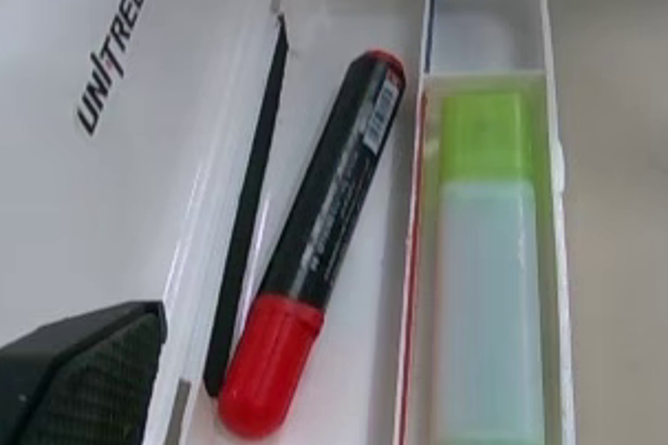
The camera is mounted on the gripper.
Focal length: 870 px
1. the lime-green cap at (x=483, y=120) broader than 1.1 centimetres
Write 1 for yes and 0 for no.
1
2. How much is the distance from the lime-green cap at (x=483, y=120) to the red marker at (x=287, y=307)? A rough figure will do. Answer in a sentence.
The vector from the lime-green cap at (x=483, y=120) to the red marker at (x=287, y=307) has a length of 8 centimetres.
3. Distance of the red marker at (x=287, y=307) from the lens? A rough figure will do. Answer in a sentence.
The range from the camera to the red marker at (x=287, y=307) is 21 centimetres.
